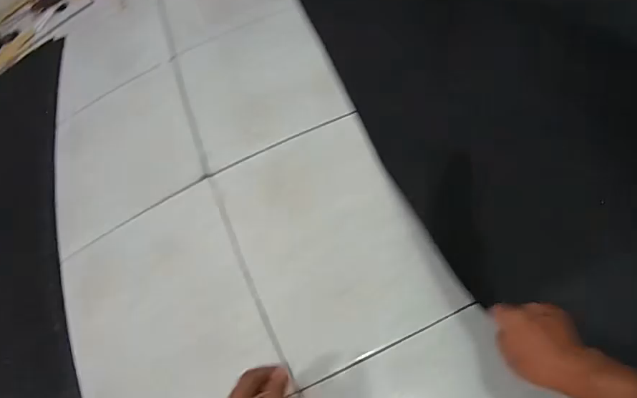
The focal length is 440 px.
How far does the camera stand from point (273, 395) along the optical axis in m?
0.422

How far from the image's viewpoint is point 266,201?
0.710 m

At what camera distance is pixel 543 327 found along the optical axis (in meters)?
0.370

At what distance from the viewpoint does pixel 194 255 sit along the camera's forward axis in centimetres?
68.7

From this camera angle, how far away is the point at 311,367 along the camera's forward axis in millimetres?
571

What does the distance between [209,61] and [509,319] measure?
0.775m

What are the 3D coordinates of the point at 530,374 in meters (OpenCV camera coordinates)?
(0.201, 0.164, 0.359)

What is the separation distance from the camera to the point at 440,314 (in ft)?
1.871

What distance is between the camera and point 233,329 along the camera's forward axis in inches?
24.11

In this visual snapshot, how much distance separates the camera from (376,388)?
1.771 feet

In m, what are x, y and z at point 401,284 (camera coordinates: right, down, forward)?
(0.116, 0.119, 0.603)

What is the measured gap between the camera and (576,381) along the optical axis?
319mm

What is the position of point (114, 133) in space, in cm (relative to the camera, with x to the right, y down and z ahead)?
(-44.3, -15.7, 87.7)
